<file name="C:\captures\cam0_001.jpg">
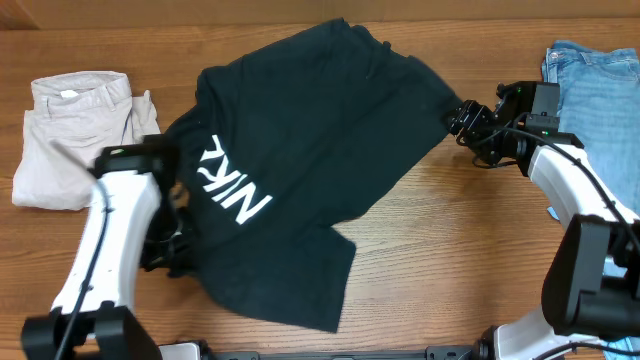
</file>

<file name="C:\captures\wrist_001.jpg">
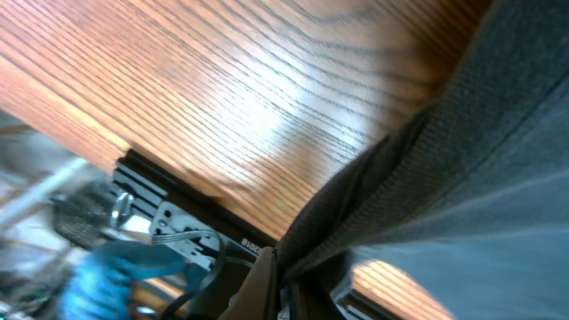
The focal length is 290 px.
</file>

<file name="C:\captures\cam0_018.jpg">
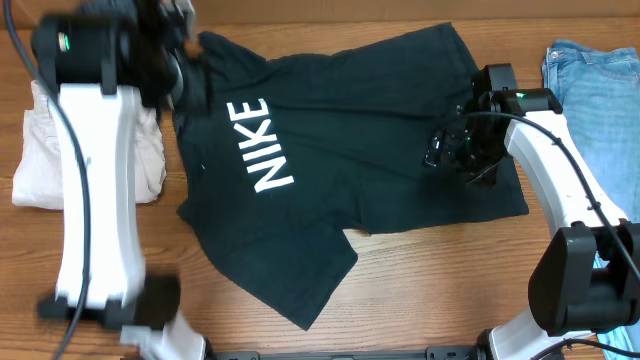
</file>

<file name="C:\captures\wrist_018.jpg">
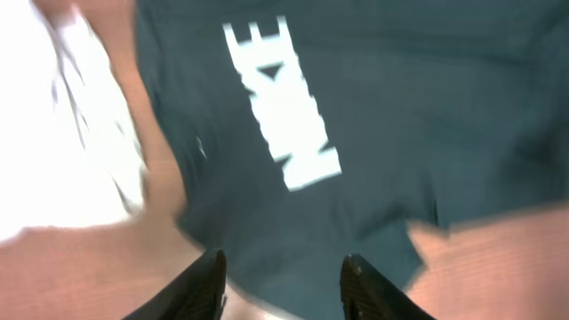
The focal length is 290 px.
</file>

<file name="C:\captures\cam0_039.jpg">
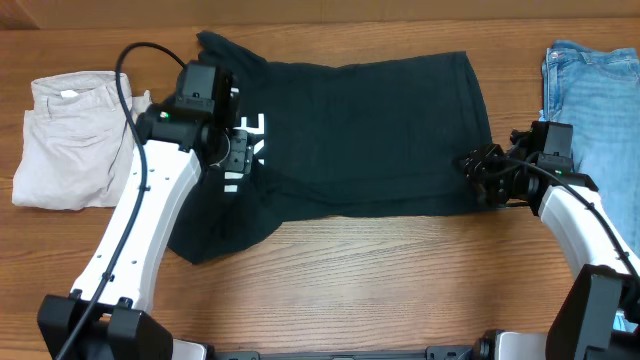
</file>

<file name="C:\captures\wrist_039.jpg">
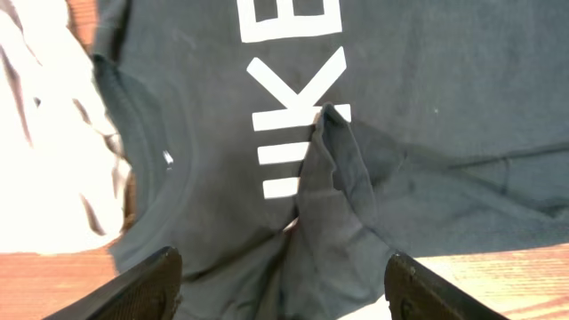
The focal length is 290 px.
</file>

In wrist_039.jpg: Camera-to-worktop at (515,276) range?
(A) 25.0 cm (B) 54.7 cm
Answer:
(A)
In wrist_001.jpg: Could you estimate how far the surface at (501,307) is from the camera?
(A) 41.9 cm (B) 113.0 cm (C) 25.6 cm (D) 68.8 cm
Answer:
(C)
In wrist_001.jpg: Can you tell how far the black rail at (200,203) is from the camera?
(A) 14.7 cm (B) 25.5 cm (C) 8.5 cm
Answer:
(B)
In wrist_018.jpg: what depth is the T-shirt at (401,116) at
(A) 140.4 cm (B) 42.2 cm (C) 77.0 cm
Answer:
(B)
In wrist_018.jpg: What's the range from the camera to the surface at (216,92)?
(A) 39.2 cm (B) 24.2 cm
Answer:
(A)
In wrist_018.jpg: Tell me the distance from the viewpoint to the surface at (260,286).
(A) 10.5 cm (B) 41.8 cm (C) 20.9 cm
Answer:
(B)
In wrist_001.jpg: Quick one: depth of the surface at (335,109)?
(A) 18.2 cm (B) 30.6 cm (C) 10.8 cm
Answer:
(A)
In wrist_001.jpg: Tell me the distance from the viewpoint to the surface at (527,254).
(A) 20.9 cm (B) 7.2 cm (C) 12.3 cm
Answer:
(A)
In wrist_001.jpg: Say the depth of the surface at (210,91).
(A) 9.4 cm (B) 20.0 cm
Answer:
(B)
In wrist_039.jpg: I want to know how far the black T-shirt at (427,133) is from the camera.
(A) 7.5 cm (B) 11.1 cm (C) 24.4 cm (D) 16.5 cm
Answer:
(C)
